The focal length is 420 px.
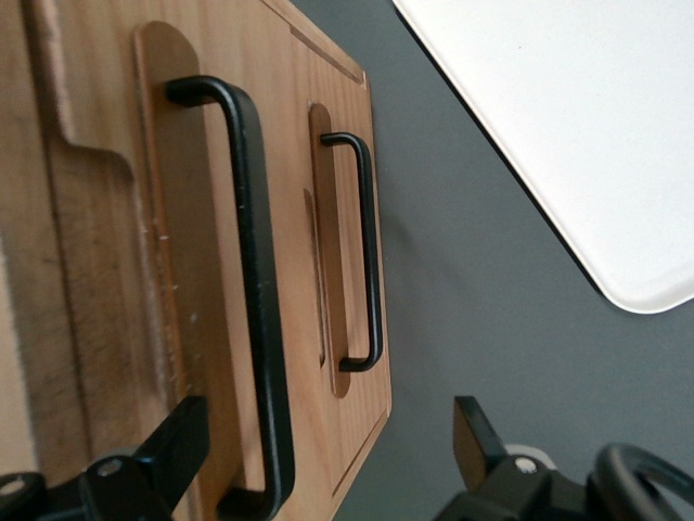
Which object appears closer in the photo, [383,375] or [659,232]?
[659,232]

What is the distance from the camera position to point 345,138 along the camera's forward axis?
0.954 ft

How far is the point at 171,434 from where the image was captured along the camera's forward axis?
0.115 m

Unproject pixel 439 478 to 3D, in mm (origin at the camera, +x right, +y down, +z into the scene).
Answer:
(92, 227, 435)

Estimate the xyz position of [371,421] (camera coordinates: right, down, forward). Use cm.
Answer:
(1.8, 14.9, 38.7)

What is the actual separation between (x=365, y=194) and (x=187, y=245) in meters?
0.173

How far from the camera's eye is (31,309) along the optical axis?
11.2 centimetres

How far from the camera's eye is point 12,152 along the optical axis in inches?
4.26

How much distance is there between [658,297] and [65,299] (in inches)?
15.94

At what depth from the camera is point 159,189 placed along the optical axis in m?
0.144

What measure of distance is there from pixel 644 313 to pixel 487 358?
0.448 ft

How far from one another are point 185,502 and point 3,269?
3.95 inches

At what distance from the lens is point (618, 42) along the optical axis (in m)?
0.327

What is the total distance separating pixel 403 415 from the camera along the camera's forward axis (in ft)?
1.446

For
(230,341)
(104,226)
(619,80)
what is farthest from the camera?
(619,80)

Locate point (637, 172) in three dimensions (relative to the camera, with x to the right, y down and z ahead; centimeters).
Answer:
(23.1, -7.2, 33.5)

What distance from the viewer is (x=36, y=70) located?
4.47 inches

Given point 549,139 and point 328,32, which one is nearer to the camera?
point 549,139

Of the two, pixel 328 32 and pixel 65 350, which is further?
pixel 328 32

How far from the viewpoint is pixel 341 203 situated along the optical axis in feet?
1.057

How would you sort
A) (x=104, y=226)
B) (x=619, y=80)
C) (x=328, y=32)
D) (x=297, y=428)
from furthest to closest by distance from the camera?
(x=328, y=32) > (x=619, y=80) > (x=297, y=428) > (x=104, y=226)

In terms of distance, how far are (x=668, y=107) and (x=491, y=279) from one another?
191mm

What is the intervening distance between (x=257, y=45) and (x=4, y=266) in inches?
6.46
